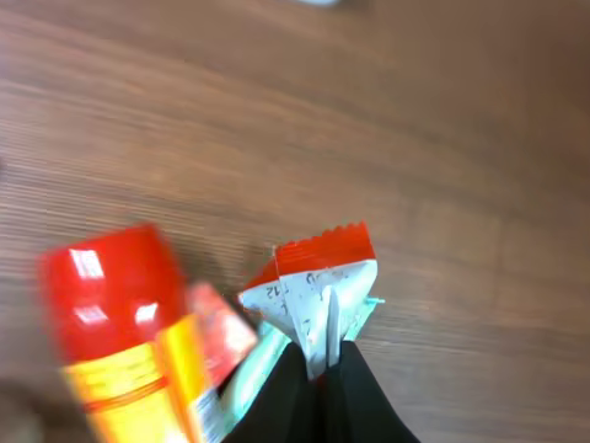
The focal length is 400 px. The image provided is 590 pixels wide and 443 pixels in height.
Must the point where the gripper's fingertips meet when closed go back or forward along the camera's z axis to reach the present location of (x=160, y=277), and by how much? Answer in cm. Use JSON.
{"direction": "forward", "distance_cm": 9.3}

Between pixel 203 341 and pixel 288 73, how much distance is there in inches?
8.02

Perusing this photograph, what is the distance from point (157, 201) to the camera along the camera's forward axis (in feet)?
0.865

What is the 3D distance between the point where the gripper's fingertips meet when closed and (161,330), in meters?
0.110

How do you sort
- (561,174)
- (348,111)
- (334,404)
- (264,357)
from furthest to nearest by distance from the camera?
1. (561,174)
2. (348,111)
3. (264,357)
4. (334,404)

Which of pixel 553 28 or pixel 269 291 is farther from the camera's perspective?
pixel 553 28

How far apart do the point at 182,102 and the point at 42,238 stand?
120mm

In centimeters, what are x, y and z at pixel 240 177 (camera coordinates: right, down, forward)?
(-3.8, -3.1, 28.5)

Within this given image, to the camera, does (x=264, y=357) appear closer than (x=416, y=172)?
Yes

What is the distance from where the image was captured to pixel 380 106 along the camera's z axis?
1.100 ft

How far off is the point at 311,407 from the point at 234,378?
0.608 feet

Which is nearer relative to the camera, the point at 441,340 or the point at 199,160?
the point at 199,160

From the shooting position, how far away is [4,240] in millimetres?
233

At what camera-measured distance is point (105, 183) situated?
25.4cm

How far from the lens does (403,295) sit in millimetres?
319

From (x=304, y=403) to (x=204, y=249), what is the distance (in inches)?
8.16

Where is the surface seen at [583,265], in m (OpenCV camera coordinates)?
(0.309, 0.047, 0.403)

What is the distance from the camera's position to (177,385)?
0.187 metres

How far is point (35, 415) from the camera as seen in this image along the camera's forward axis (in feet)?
0.744

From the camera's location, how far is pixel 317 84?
31.7 cm

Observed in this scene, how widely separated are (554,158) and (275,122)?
0.312m

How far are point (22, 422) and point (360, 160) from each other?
0.897 feet

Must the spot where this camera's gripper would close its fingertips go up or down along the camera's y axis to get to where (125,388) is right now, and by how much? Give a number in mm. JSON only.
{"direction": "down", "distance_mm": 38}

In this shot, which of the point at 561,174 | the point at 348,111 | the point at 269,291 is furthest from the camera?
the point at 561,174

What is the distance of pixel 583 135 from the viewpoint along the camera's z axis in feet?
1.413

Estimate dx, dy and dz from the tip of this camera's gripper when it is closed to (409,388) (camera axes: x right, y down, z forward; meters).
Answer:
(0.086, 0.098, 0.215)

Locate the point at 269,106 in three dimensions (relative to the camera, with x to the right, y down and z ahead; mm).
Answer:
(-18, -86, 300)
